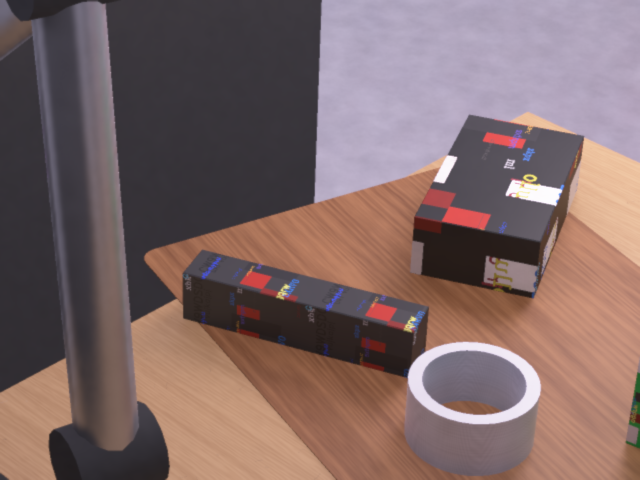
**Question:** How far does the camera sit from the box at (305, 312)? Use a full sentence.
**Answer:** The image puts the box at (305, 312) at a depth of 1.35 m.

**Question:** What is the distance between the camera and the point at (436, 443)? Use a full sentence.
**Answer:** The distance from the camera to the point at (436, 443) is 1.25 m.

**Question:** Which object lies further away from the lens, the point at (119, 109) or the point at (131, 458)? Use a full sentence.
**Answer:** Comparing the point at (131, 458) and the point at (119, 109), the more distant object is the point at (119, 109).

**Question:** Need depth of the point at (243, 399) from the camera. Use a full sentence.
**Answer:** Looking through the camera, the point at (243, 399) is about 1.32 m away.

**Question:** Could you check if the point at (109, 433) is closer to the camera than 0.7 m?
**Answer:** no

